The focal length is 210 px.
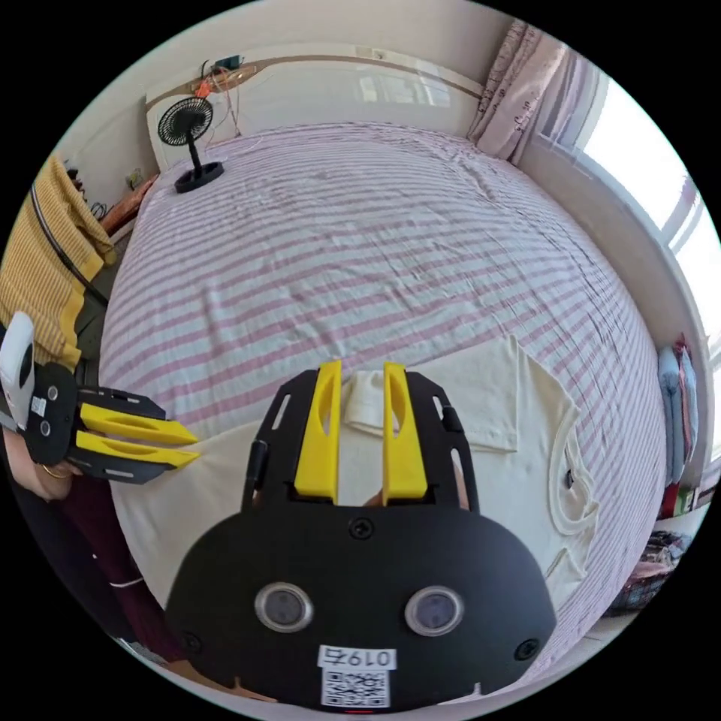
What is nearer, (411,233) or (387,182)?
(411,233)

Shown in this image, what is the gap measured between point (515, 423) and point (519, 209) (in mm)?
865

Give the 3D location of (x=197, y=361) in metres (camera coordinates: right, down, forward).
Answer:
(-0.237, -0.007, 0.246)

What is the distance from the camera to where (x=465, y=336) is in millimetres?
308

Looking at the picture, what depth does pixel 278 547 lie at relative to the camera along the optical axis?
0.126 ft

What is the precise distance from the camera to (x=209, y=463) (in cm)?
19.3

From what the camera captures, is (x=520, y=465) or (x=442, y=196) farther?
(x=442, y=196)

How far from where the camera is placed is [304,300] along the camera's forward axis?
0.971 ft

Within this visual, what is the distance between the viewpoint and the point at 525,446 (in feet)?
0.780

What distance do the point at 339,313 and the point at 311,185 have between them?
1.430 ft

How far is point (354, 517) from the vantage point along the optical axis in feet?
0.154

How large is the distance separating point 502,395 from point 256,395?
0.327 metres

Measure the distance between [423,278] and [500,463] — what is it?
0.313 m

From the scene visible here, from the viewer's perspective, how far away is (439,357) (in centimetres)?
27.0

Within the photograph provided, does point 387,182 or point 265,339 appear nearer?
point 265,339

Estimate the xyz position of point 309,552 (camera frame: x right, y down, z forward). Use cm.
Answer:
(-1.3, 4.5, 3.8)

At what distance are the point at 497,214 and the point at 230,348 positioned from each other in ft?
2.653

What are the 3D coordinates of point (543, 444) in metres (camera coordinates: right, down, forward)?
(0.276, 0.120, 0.240)

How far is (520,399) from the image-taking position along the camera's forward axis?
0.863 ft

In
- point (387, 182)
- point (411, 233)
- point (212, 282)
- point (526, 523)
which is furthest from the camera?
point (387, 182)

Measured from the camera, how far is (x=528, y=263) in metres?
0.413

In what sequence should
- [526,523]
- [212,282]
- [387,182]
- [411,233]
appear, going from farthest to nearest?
[387,182] > [411,233] > [212,282] > [526,523]

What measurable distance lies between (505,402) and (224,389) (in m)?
0.378
